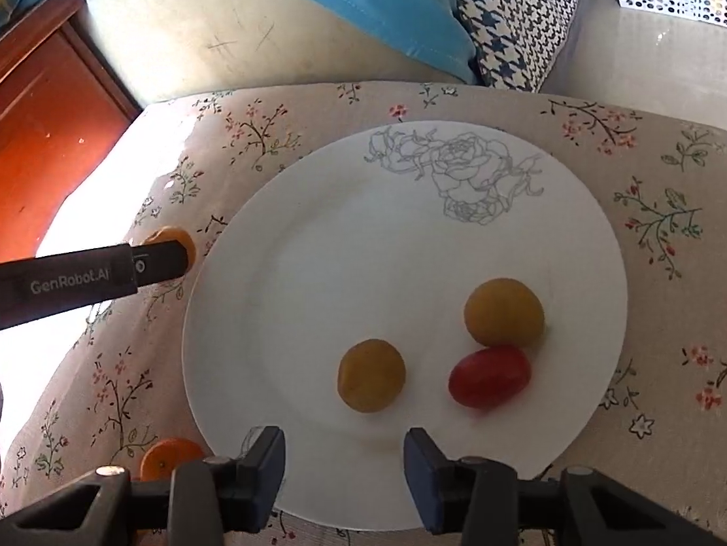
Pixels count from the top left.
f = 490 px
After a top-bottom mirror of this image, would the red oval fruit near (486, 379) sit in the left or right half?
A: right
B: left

A

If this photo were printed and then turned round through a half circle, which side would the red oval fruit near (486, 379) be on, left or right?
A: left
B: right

A

